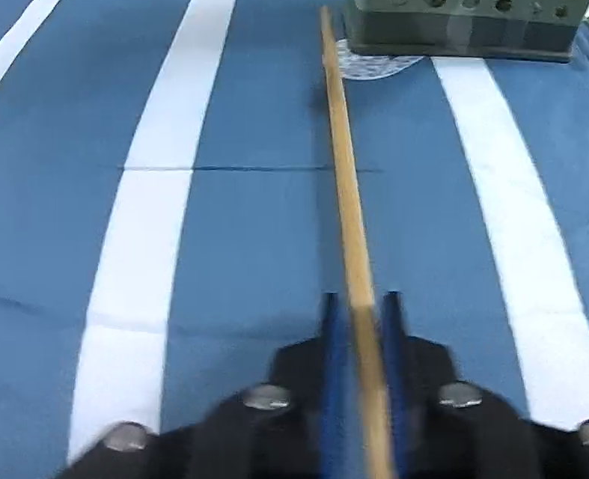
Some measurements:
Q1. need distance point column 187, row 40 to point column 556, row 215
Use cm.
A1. 18.6 cm

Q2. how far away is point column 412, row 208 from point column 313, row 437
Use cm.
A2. 9.5 cm

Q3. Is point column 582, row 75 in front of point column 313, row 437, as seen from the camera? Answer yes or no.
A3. no

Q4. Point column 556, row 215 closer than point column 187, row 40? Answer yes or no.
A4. yes

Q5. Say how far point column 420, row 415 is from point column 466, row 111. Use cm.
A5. 14.1 cm

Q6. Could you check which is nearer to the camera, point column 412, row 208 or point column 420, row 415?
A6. point column 420, row 415

